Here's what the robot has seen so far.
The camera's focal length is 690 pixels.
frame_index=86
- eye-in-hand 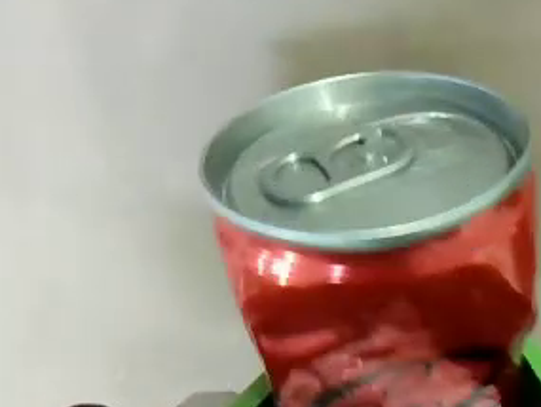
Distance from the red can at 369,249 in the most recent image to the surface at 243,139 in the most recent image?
30 millimetres.

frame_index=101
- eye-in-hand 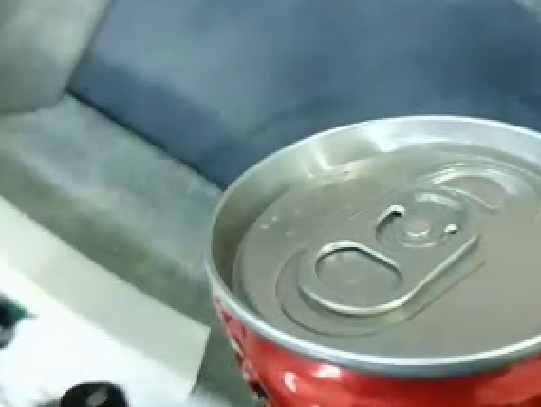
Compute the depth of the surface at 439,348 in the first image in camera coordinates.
108 millimetres.

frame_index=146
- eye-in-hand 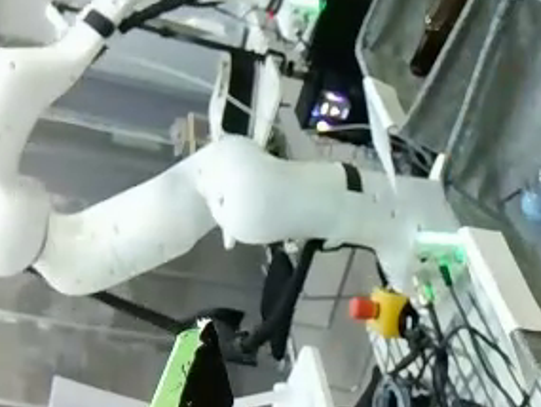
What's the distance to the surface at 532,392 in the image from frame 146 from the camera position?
795 millimetres.

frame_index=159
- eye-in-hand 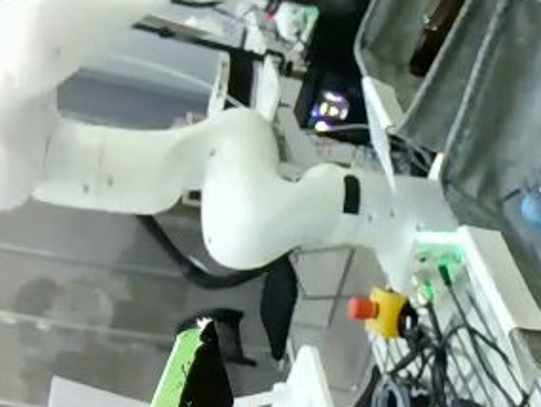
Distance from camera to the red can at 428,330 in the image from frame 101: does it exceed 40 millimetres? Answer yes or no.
Yes.

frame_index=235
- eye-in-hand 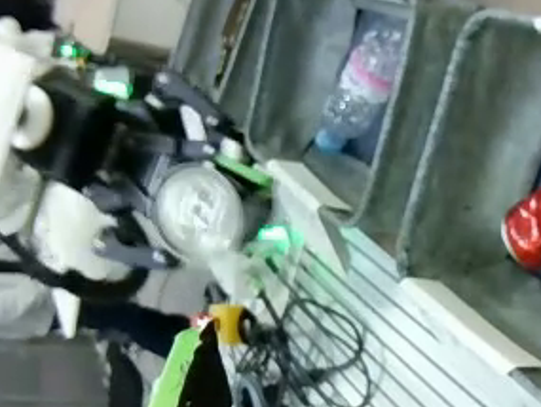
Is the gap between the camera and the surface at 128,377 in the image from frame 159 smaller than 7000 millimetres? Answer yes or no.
Yes.

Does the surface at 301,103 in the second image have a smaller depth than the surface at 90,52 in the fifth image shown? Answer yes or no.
Yes.

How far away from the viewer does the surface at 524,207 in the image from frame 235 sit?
485 millimetres.

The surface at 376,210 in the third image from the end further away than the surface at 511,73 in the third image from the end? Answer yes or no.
Yes.

